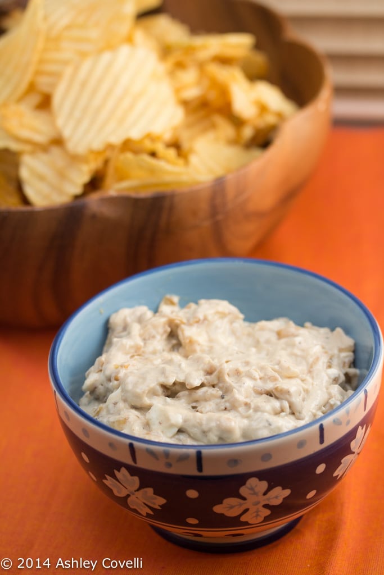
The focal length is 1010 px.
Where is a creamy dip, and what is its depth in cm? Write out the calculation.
Position in the image: (215, 374)
Opposite edges: (86, 376), (356, 372)
Apparent size = √((356 − 86)² + (376 − 372)²) = 270 px
Actual size ≈ 9.2 cm
Depth = focal length × actual size / apparent size = 1010 × 9.2 / 270 = 34.4 cm
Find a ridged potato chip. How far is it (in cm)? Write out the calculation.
Position in the image: (114, 99)
Opposite edges: (54, 117), (170, 83)
Apparent size = √((170 − 54)² + (117 − 83)²) = 121 px
Actual size ≈ 5.7 cm
Depth = focal length × actual size / apparent size = 1010 × 5.7 / 121 = 47.6 cm
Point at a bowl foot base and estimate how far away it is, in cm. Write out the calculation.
Position in the image: (227, 541)
Opposite edges: (158, 534), (297, 523)
Apparent size = √((297 − 158)² + (534 − 523)²) = 139 px
Actual size ≈ 4.7 cm
Depth = focal length × actual size / apparent size = 1010 × 4.7 / 139 = 34.2 cm
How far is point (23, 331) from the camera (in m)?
0.482
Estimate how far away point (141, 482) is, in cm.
31.5
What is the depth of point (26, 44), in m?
0.495
